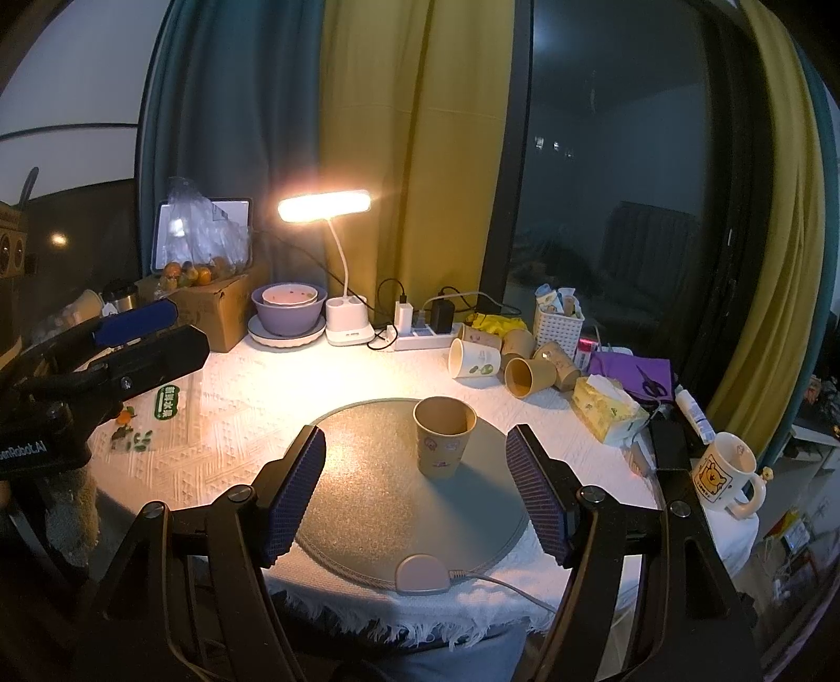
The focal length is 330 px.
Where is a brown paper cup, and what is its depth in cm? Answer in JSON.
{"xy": [444, 422], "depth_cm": 39.3}
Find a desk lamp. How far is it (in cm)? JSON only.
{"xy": [348, 328], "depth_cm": 69.6}
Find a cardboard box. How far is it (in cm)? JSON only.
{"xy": [220, 309], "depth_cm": 52.4}
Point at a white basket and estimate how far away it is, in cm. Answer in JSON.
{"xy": [558, 328], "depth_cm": 62.5}
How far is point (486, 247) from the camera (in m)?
0.699
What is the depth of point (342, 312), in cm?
67.7
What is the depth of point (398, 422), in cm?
46.8
